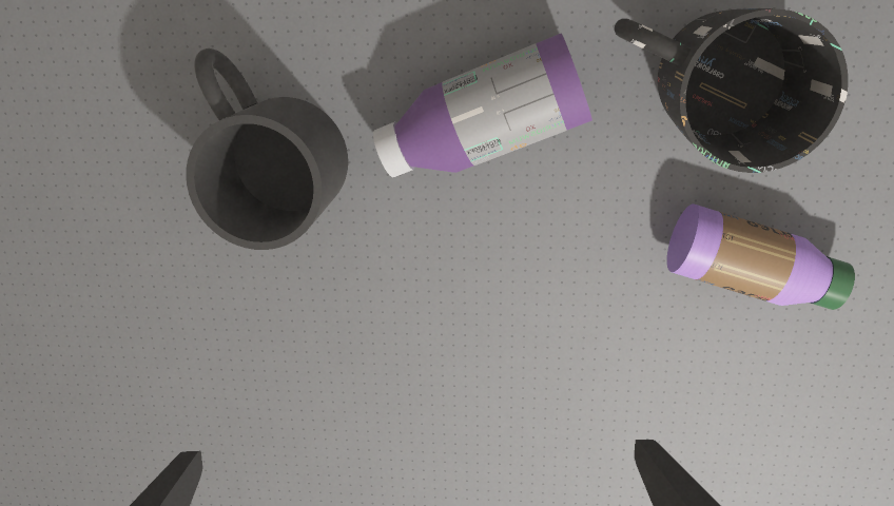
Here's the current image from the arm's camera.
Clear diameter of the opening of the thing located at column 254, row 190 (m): 0.068 m
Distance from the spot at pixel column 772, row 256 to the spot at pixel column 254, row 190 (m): 0.318 m
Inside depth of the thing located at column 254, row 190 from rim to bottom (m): 0.061 m
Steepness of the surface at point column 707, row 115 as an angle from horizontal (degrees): 0°
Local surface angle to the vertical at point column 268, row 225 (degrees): 0°
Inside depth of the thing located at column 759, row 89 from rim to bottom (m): 0.071 m
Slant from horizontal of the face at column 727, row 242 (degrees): 28°
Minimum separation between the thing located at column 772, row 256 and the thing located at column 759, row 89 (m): 0.036 m
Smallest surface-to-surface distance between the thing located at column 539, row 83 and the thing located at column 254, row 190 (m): 0.027 m
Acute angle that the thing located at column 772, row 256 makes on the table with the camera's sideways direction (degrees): 16°
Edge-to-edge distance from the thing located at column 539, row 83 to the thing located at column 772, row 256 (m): 0.082 m
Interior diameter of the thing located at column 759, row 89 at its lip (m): 0.073 m
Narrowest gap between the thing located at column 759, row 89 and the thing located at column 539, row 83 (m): 0.025 m
